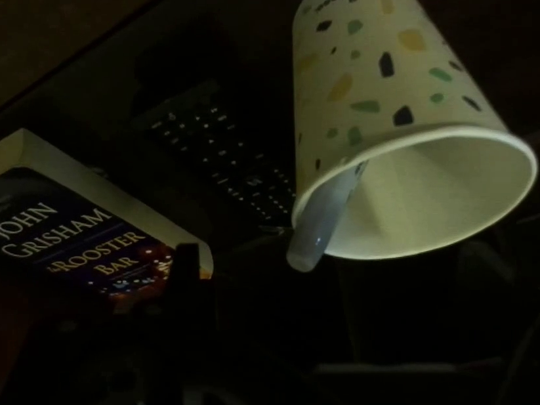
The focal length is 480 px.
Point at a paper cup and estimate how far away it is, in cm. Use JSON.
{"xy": [376, 73], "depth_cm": 17.2}
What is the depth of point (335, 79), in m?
0.181
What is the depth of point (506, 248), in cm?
32.7
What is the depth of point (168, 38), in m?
0.245
